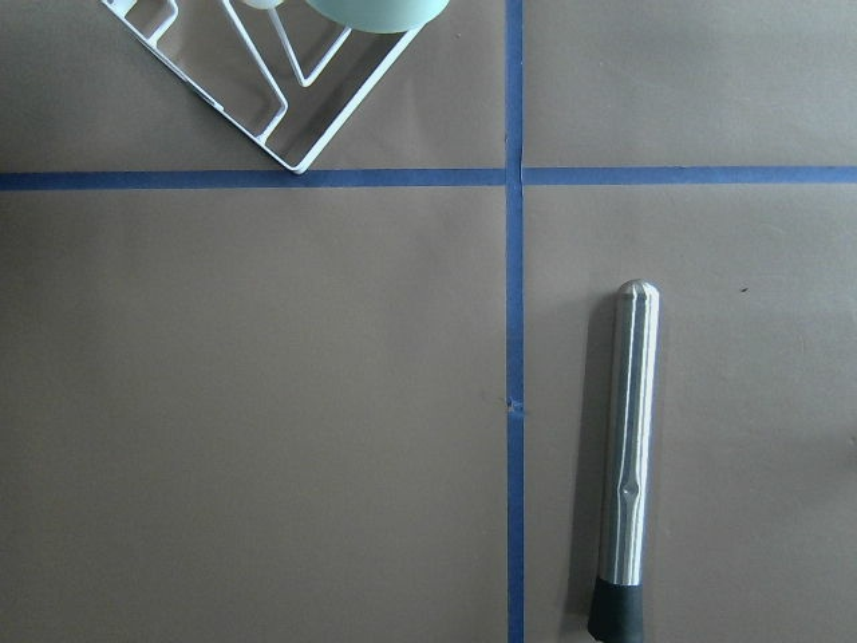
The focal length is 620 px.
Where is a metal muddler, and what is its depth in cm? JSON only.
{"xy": [617, 599], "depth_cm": 35.7}
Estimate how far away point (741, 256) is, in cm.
36.5
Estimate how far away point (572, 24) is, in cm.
35.1
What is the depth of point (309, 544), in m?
0.366
